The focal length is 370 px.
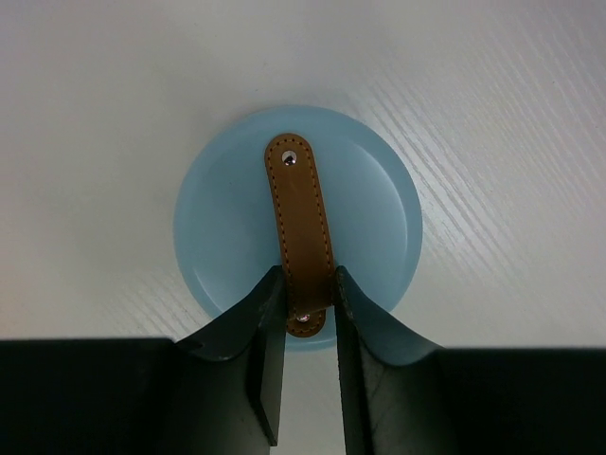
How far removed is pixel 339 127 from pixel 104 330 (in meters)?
0.147

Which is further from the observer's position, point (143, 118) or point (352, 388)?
point (143, 118)

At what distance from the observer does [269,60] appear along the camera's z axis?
0.157 m

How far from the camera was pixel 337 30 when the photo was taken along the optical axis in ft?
0.507

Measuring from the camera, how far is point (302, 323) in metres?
0.150

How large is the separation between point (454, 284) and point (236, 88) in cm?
13.3

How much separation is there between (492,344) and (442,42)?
141 millimetres

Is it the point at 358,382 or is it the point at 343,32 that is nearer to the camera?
the point at 358,382

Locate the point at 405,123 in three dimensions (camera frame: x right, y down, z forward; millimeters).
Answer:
(43, -45, 161)

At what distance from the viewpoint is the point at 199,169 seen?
6.10 inches

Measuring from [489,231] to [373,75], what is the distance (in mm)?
87

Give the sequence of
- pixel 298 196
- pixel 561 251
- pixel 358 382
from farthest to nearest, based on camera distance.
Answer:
pixel 561 251
pixel 298 196
pixel 358 382

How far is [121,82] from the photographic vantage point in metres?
0.159

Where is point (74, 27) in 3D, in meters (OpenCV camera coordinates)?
(-0.099, -0.085, 0.155)

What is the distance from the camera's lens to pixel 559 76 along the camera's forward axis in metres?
0.156

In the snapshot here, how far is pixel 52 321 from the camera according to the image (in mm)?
178

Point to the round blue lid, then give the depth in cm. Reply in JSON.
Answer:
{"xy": [227, 218], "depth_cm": 15.5}

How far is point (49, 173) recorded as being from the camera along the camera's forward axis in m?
0.166
